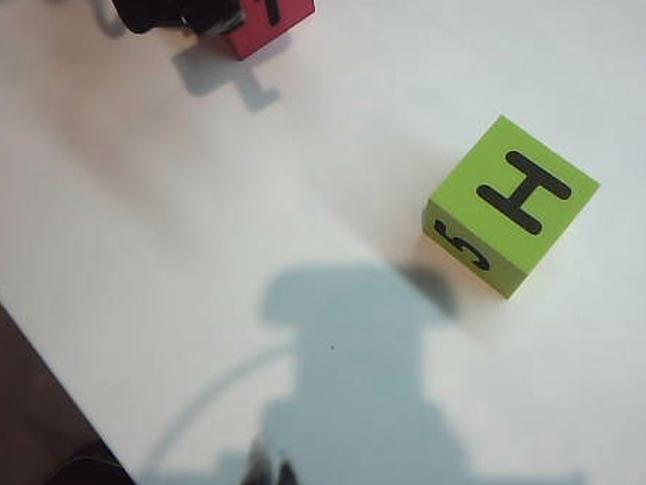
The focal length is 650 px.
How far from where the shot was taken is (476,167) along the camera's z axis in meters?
0.28

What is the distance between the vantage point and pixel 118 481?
34.44 inches

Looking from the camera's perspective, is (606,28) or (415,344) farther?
(606,28)

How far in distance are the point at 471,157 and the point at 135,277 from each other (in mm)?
172

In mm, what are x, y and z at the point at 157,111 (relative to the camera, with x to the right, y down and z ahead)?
(-89, -71, 353)

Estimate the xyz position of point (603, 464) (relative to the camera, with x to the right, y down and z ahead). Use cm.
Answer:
(12.1, 9.6, 28.5)

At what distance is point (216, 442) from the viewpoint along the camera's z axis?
0.990ft

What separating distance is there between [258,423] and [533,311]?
137 millimetres

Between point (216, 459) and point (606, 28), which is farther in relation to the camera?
point (606, 28)

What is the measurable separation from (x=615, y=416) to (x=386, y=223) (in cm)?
13.4

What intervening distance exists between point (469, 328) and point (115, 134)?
0.21 m

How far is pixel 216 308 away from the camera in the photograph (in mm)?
319

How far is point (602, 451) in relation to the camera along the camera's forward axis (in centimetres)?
28.7

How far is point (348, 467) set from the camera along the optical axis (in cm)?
29.4

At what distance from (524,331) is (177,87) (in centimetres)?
22.0

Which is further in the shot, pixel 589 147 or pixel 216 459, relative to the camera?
pixel 589 147

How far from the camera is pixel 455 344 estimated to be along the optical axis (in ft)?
1.00

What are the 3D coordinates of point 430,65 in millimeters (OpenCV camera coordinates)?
(58, -95, 347)

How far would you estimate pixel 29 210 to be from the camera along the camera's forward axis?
0.34 metres

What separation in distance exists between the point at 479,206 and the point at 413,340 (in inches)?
2.92

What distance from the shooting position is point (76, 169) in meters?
0.35
